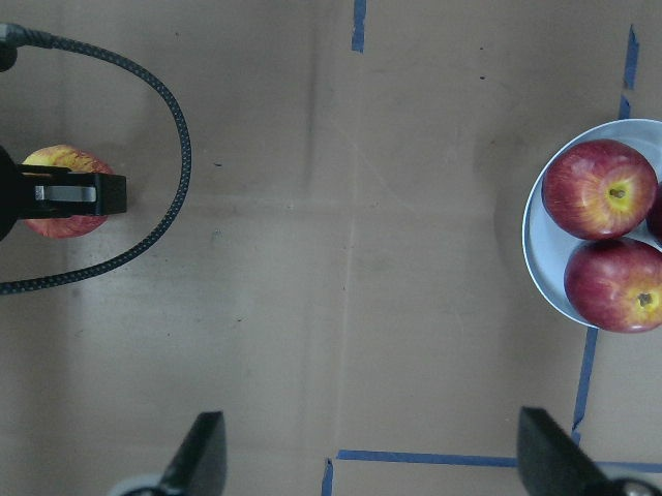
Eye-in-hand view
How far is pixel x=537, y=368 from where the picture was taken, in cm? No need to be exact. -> I'd say 45 cm.
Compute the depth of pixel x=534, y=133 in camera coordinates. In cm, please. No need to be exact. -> 41 cm or so.
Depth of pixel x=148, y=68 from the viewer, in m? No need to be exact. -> The depth is 0.40 m.
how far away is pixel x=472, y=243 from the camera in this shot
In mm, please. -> 429 mm or so.
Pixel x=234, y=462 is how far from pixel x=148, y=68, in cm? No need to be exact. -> That's roughly 37 cm.
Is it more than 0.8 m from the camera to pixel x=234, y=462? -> No.
